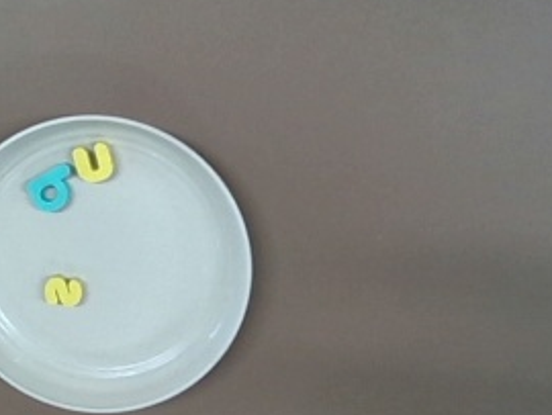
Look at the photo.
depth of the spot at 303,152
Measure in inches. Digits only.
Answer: 20.2
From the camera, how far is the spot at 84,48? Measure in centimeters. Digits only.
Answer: 49.3
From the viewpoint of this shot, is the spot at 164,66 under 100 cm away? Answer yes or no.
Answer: Yes.
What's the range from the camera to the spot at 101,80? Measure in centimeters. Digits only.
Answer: 49.8
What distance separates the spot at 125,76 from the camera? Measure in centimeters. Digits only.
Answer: 49.8
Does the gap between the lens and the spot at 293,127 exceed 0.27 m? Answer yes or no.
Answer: Yes.
